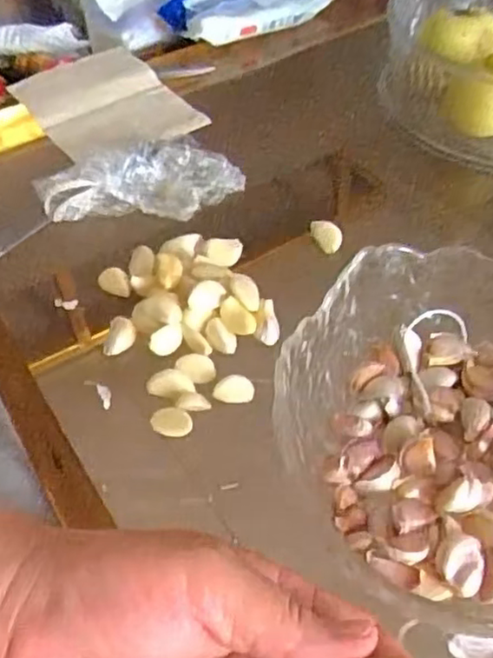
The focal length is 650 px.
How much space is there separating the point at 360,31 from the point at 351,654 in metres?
0.729

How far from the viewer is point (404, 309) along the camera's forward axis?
37.1 cm

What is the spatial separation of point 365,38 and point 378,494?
623 millimetres

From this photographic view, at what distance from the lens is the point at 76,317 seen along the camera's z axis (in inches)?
34.56

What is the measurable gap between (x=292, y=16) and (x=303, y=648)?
2.120 feet

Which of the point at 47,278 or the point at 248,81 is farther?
the point at 47,278

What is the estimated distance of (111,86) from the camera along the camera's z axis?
611 millimetres

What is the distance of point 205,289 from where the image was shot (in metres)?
0.413

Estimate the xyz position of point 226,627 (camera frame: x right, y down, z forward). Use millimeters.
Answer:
(-6, 90, 195)

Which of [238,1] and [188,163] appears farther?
[238,1]

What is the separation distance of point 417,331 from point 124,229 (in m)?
0.512

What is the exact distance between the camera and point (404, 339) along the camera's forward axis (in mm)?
357

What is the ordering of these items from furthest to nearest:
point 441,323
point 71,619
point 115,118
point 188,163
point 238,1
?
point 238,1
point 115,118
point 188,163
point 441,323
point 71,619

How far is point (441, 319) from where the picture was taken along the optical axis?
376mm

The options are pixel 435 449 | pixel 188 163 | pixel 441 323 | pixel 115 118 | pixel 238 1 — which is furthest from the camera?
pixel 238 1

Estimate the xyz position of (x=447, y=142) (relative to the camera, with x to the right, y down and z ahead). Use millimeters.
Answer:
(165, -153, 543)

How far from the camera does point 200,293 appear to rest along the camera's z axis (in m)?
0.411

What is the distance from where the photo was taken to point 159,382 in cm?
37.9

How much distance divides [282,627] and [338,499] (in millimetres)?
128

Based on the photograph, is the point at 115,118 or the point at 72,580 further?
the point at 115,118

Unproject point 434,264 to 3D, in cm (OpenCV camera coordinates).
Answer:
(10.1, -3.4, 35.3)

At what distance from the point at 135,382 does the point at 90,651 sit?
76.1 centimetres

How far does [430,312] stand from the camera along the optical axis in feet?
1.211
